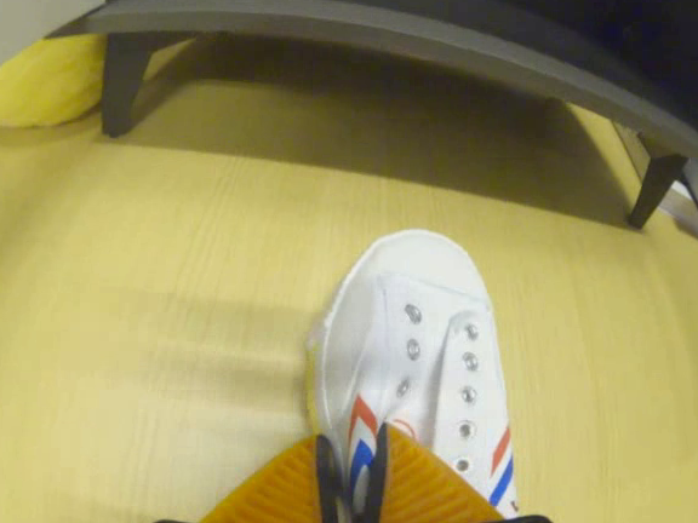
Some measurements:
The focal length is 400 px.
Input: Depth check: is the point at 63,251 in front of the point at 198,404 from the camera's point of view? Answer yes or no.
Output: No.
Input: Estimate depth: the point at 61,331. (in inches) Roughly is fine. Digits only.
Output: 7
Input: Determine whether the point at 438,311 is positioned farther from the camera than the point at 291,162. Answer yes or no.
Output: No.
